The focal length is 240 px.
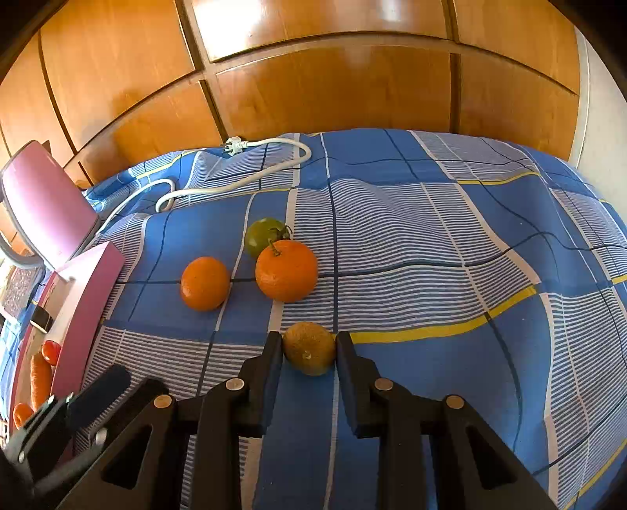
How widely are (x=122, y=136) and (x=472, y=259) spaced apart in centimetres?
57.3

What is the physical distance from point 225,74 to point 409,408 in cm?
43.0

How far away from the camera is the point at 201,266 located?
0.492 ft

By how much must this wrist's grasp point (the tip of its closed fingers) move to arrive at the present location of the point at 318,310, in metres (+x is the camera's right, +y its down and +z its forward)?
(0.005, -0.014, 0.017)

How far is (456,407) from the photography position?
6.1 centimetres

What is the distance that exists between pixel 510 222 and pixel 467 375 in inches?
5.97

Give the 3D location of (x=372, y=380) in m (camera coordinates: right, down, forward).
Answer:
(0.024, 0.040, 0.082)

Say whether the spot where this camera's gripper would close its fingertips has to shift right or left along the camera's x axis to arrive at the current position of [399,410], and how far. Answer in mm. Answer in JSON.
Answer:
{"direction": "right", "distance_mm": 28}

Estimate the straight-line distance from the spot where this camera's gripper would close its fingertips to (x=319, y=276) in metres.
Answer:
0.049

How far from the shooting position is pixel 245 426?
0.063 metres

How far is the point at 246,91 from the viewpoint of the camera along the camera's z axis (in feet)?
0.934

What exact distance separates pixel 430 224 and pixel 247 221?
0.158 m

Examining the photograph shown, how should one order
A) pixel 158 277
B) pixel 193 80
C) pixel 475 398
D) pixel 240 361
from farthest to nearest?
pixel 193 80, pixel 158 277, pixel 240 361, pixel 475 398

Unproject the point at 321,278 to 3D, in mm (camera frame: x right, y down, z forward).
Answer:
(9, 3, 162)

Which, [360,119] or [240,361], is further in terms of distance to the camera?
[360,119]

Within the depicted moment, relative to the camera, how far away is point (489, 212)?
171 millimetres

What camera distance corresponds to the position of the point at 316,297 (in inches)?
5.98

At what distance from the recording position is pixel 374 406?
0.070 metres

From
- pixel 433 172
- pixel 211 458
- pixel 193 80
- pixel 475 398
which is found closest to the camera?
pixel 211 458

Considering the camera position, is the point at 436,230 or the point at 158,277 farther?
the point at 158,277

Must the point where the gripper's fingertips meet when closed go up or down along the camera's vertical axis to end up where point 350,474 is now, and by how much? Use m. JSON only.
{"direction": "down", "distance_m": 0.056}

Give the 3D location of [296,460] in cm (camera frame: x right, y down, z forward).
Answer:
(-0.6, 9.0, 9.0)

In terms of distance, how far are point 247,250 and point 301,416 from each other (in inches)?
4.73

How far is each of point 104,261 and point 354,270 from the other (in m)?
0.239

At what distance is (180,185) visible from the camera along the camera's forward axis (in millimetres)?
315

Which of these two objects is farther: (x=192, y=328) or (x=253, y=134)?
(x=253, y=134)

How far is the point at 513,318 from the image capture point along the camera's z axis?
0.353 ft
